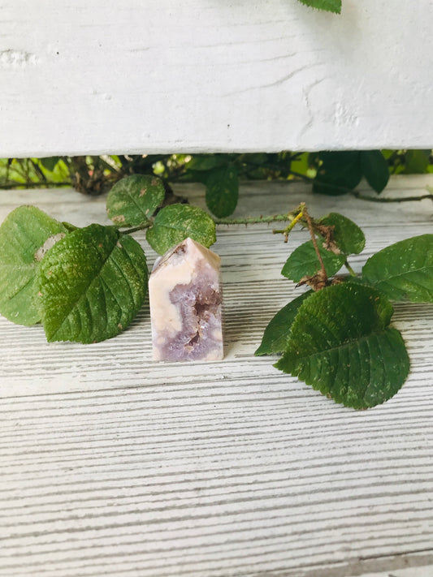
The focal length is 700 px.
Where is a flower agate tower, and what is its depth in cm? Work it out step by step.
Location: (186, 303)
Edges: (186, 238), (186, 359)
Size in pixels = 359 - 238 = 121 px
Physical size ≈ 5.3 cm
Distance = focal length · physical size / size in pixels = 700 · 5.3 / 121 = 30.7 cm
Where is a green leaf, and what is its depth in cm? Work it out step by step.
Location: (348, 346)
Edges: (305, 300), (391, 396)
Size in pixels = √((391 - 305)² + (396 - 300)²) = 129 px
Physical size ≈ 5.5 cm
Distance = focal length · physical size / size in pixels = 700 · 5.5 / 129 = 29.8 cm
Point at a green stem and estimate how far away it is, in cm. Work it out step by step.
Location: (254, 219)
Edges: (214, 221), (292, 217)
Size in pixels = √((292 - 214)² + (221 - 217)²) = 78 px
Physical size ≈ 3.9 cm
Distance = focal length · physical size / size in pixels = 700 · 3.9 / 78 = 35.0 cm
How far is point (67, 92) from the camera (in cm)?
34.5
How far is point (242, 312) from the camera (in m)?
0.356
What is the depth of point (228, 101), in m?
0.351
